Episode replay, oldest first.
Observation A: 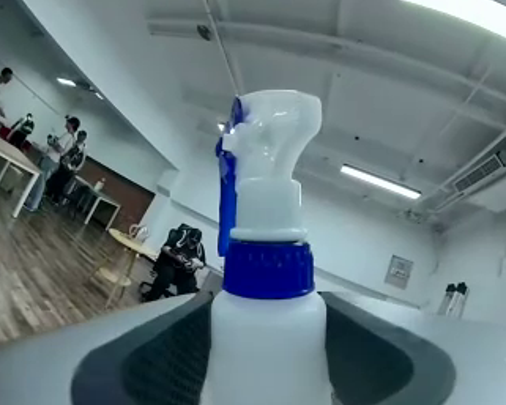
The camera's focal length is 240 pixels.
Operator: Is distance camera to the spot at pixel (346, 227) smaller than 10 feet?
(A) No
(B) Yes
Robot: (A) No
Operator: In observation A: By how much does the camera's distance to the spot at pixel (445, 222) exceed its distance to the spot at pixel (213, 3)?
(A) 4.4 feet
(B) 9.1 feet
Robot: (A) 4.4 feet
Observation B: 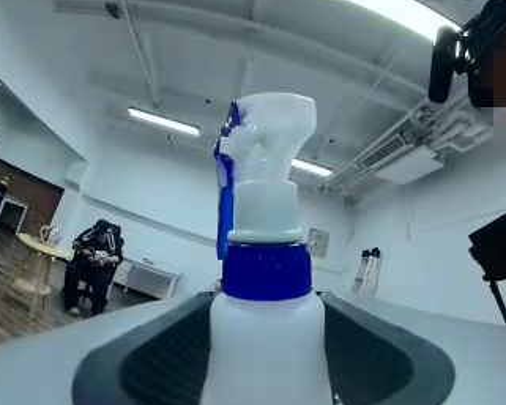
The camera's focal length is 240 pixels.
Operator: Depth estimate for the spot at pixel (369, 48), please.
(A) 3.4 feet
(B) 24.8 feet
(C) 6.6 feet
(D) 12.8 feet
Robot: (C) 6.6 feet
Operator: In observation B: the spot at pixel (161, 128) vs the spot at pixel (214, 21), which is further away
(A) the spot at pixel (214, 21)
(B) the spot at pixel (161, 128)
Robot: (B) the spot at pixel (161, 128)
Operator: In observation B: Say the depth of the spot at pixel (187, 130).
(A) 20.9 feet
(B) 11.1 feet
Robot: (B) 11.1 feet
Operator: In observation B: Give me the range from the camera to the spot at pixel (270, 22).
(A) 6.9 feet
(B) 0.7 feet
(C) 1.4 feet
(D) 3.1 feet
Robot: (A) 6.9 feet
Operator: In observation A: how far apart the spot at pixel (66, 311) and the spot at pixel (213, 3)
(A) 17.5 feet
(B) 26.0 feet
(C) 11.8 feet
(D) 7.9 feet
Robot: (C) 11.8 feet
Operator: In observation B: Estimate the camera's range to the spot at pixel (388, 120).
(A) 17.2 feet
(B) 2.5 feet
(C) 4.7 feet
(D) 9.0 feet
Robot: (D) 9.0 feet
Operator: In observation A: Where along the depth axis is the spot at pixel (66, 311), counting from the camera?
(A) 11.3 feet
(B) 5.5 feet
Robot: (B) 5.5 feet
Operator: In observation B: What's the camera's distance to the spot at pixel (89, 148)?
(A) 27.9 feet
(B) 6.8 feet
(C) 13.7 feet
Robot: (C) 13.7 feet
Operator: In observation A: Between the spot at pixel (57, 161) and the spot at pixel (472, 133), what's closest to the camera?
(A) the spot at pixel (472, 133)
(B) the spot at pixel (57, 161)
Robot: (A) the spot at pixel (472, 133)
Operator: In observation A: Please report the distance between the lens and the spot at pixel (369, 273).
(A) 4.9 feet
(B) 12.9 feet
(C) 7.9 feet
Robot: (B) 12.9 feet
